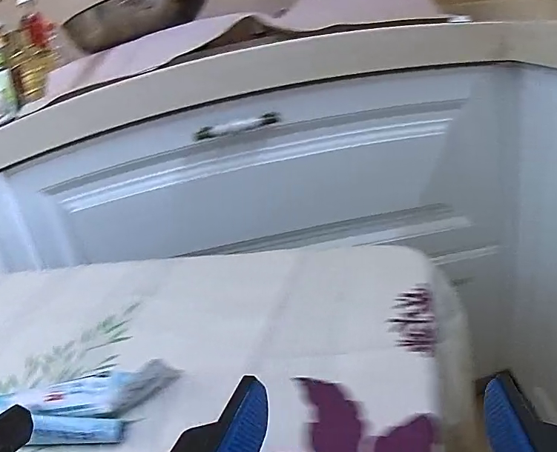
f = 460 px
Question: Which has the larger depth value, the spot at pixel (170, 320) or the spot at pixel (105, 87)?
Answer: spot at pixel (105, 87)

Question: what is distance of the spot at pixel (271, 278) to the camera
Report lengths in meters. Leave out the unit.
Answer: 0.371

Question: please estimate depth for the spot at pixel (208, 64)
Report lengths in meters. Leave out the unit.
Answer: 0.579

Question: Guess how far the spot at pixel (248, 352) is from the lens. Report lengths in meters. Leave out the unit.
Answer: 0.289

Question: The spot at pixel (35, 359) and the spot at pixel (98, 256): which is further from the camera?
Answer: spot at pixel (98, 256)

